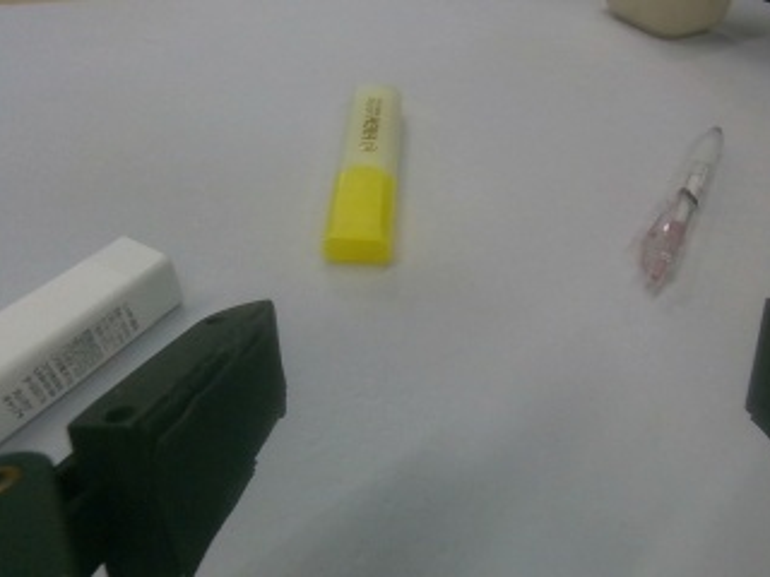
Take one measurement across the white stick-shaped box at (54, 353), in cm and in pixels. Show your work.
Physical size ≈ 2.6 cm
Endpoints: (15, 302), (78, 384)
Apparent size = √((78 - 15)² + (384 - 302)²) = 103 px
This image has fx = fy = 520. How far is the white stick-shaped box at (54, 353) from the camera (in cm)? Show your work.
Distance = focal length × physical size / apparent size = 520 × 2.6 / 103 = 13.1 cm
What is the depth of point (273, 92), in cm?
26.6
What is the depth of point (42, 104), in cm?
23.4
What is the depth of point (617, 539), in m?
0.13
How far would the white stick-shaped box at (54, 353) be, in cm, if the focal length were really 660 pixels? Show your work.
Distance = focal length × physical size / apparent size = 660 × 2.6 / 103 = 16.7 cm
